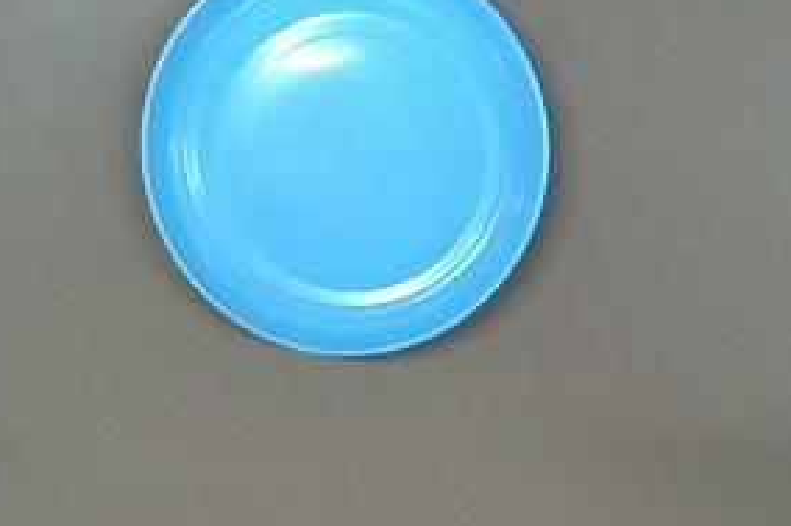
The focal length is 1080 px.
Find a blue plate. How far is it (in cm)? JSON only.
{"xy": [343, 115], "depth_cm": 53.5}
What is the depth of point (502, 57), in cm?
51.8
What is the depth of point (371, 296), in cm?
55.2
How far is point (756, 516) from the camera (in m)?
0.576
